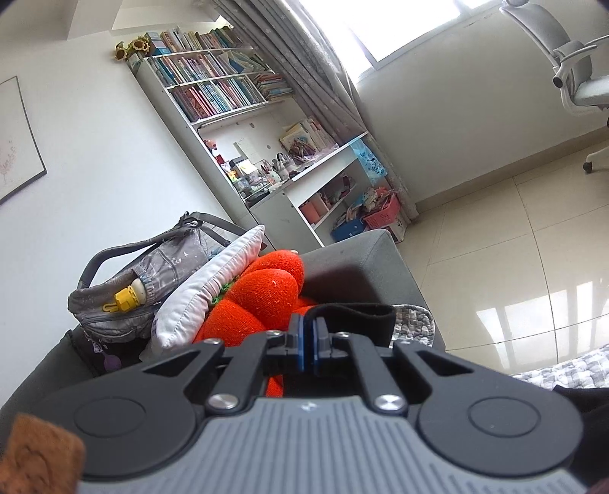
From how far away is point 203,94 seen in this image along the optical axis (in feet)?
4.276

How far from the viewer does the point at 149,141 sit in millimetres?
1136

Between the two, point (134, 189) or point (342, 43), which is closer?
point (134, 189)

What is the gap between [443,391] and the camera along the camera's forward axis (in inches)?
2.16

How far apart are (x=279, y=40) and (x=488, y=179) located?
1717 mm

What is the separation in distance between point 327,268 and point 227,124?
4.307ft

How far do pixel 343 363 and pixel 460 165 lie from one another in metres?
1.978

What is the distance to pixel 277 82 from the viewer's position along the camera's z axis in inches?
67.93

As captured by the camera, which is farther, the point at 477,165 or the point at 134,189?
the point at 477,165

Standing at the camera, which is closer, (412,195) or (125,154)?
(125,154)

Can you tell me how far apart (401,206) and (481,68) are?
1144mm

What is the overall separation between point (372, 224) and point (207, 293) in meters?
1.464

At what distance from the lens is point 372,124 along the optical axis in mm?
1810

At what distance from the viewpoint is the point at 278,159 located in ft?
5.408

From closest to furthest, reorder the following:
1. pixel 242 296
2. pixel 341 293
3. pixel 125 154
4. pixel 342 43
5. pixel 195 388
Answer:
pixel 195 388 < pixel 242 296 < pixel 341 293 < pixel 125 154 < pixel 342 43

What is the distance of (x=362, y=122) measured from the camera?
1769mm

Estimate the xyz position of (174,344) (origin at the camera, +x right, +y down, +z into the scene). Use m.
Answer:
(-0.247, 0.174, 0.472)

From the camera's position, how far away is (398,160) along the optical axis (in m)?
1.863

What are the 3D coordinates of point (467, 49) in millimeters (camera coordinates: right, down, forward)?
(1002, -1257, 1192)

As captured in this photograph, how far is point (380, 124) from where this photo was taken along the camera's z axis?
1780 millimetres

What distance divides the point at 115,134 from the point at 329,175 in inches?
42.84

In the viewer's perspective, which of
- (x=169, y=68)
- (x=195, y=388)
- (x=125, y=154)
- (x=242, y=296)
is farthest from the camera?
(x=169, y=68)

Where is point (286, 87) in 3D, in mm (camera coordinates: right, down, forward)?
(-138, -1165, 1766)
